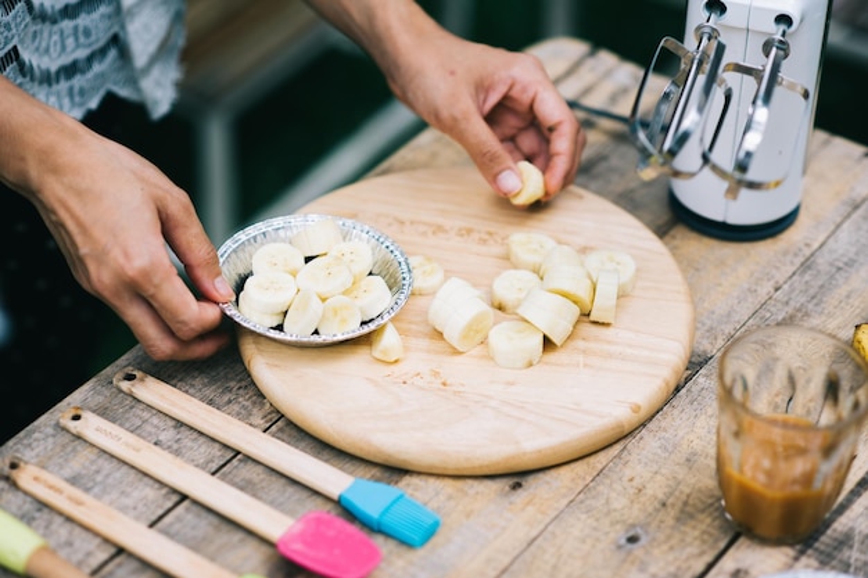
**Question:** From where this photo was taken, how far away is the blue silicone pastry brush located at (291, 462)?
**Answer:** 95.4 centimetres

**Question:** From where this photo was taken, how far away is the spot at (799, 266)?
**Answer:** 113.3 centimetres

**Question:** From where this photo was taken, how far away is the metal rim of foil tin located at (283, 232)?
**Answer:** 110.4 centimetres

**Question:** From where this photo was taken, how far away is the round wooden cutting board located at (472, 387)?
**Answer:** 100.4 centimetres

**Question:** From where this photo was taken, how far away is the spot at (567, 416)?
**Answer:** 97.9 centimetres

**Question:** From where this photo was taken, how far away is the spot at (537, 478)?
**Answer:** 96.6 centimetres

